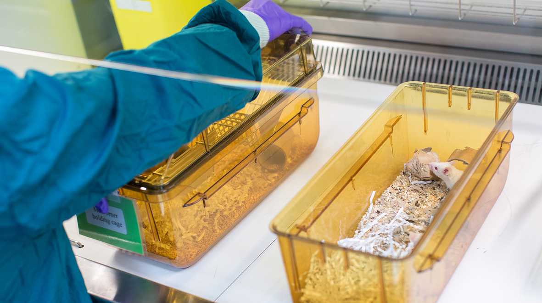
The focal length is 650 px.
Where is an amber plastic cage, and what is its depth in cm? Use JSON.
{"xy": [231, 159], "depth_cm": 89.7}
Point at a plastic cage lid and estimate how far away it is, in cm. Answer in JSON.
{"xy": [221, 132], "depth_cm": 89.1}
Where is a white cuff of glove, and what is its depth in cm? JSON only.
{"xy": [258, 26], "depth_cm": 91.1}
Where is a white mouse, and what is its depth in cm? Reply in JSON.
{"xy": [446, 172], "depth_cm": 88.9}
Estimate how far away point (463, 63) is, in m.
1.13
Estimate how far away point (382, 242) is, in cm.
80.9
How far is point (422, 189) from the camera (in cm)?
92.1
